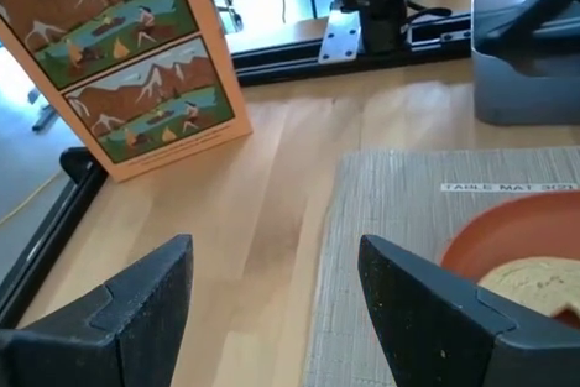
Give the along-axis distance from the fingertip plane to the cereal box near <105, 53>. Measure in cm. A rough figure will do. The forward offset of the cereal box near <105, 53> from the gripper's fingertips along the tool axis is 33 cm.
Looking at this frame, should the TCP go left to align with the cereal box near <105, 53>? yes
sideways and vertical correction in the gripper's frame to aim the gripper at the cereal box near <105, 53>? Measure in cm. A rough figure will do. In the gripper's own frame, pointing the fingers straight at the cereal box near <105, 53> calls for a shift of 15 cm to the left and 4 cm up.
